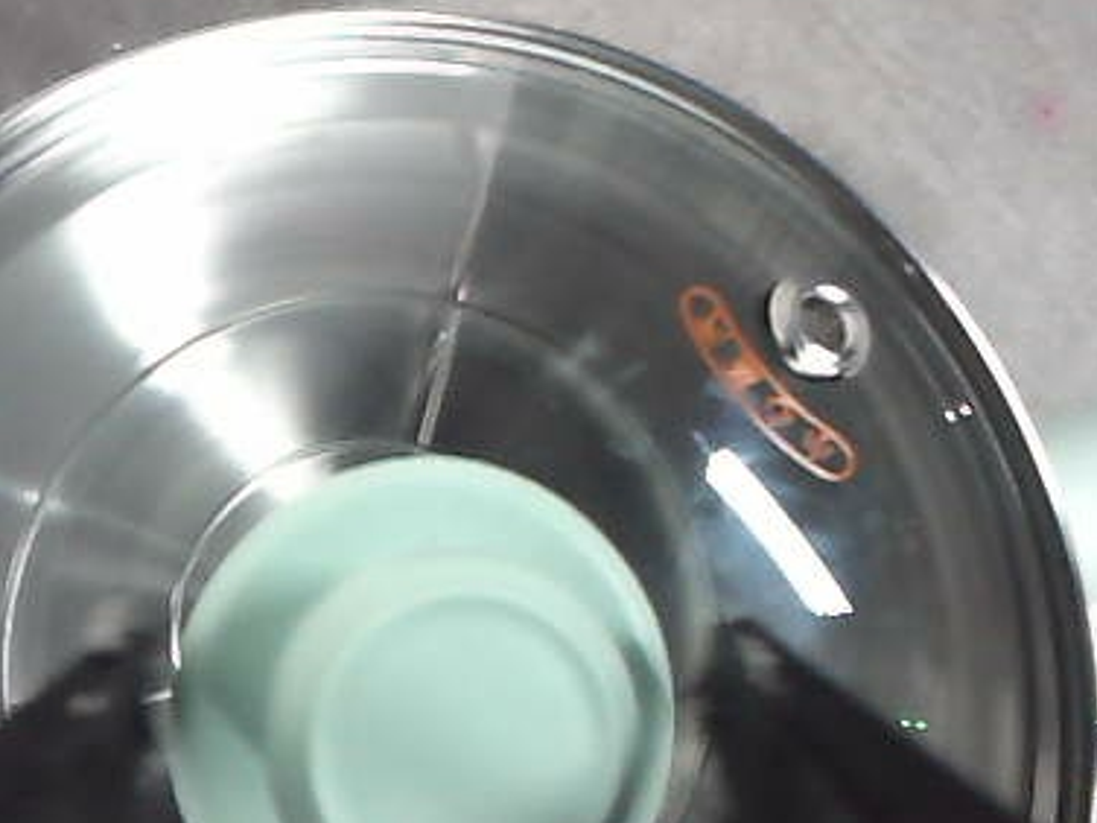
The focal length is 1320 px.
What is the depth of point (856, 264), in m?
0.16
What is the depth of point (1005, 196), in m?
0.32
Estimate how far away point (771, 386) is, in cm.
15.8
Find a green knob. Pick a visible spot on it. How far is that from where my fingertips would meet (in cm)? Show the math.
Where the fingertips would meet: pixel (447, 667), depth ≈ 12.3 cm
Green knob: pixel (433, 713), depth ≈ 10.5 cm
Forward = object depth − fingertip depth = 10.5 − 12.3 = -1.8 cm
Right of the fingertips ≈ -0.1 cm
Down from the fingertips ≈ -0.1 cm
Distance = √(forward² + right² + down²) = √((-1.8)² + (-0.1)² + (-0.1)²) = 1.8 cm
